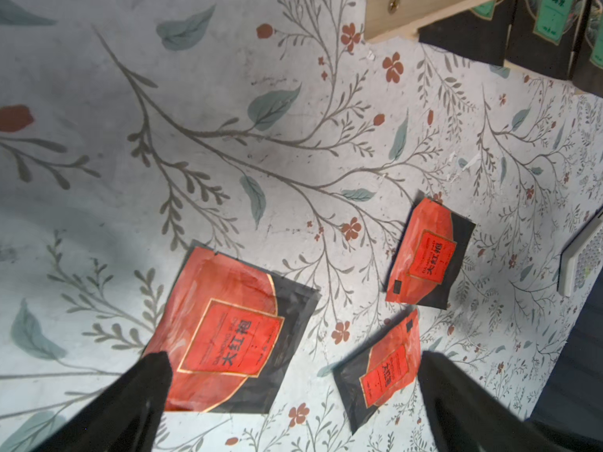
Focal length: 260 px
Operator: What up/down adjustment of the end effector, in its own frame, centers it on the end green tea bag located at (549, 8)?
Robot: Approximately 12.4 centimetres up.
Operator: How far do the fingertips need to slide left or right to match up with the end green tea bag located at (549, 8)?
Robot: Looks like 17.1 centimetres to the right.
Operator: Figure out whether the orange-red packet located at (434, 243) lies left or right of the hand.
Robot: My answer: right.
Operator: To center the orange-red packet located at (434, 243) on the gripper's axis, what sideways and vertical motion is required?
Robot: Move the gripper 11.7 centimetres to the right and 2.8 centimetres down.
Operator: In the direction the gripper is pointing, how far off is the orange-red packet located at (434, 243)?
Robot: 12.1 centimetres or so.
